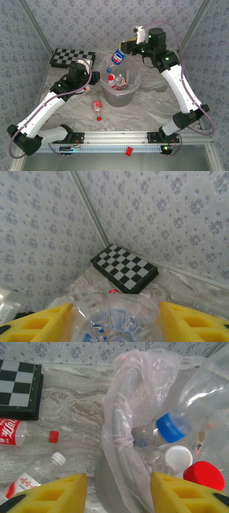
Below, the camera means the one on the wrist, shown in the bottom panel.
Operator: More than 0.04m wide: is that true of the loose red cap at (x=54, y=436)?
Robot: No
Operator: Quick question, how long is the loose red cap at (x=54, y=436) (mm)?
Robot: 30
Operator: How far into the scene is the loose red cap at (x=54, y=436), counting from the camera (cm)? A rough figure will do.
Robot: 34
